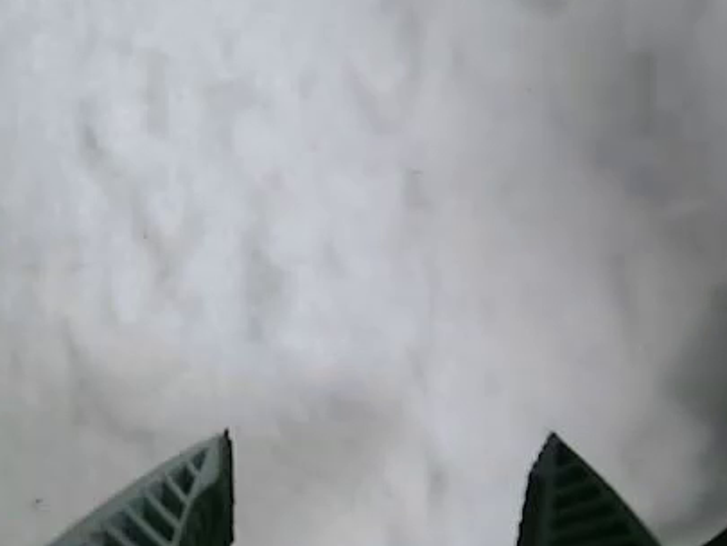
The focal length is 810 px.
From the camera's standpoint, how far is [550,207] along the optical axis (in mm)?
165

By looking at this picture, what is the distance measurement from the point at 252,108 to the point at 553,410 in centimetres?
8.8

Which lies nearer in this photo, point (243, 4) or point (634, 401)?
point (634, 401)

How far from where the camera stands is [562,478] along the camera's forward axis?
109 millimetres

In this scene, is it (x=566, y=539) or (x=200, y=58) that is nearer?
(x=566, y=539)

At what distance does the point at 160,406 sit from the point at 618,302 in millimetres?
93

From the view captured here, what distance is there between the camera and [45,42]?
0.183 metres

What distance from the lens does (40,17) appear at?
18.4cm

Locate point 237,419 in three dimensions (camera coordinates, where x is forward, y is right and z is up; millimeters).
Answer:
(163, -26, -30)

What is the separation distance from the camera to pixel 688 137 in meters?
0.166

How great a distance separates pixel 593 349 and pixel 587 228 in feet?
0.077

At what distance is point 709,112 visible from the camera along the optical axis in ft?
0.545

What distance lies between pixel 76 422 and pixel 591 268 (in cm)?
10.9

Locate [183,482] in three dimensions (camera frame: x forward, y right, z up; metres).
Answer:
(0.110, -0.025, -0.029)

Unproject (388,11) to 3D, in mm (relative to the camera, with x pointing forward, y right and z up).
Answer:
(176, 5, 55)

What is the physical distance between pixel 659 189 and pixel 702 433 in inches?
1.84

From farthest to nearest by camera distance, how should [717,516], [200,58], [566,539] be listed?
[200,58]
[717,516]
[566,539]

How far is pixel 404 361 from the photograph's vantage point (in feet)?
0.533

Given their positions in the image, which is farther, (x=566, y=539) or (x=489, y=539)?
(x=489, y=539)

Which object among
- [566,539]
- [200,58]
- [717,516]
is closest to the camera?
[566,539]

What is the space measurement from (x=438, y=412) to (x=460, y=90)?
66 millimetres

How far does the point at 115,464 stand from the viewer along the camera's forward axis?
16.3cm

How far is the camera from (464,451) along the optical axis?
6.22 inches
